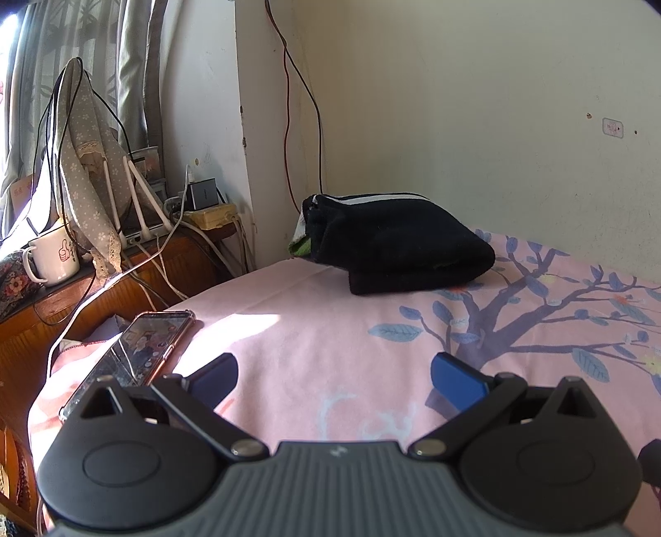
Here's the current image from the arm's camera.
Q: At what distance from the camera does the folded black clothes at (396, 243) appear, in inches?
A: 13.3 in
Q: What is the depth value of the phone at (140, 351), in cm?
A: 23.7 cm
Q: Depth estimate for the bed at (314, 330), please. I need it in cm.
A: 27.3 cm
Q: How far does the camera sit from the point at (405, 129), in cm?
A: 47.7 cm
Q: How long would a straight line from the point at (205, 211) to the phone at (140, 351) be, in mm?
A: 340 mm
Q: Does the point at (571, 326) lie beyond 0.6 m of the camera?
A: No
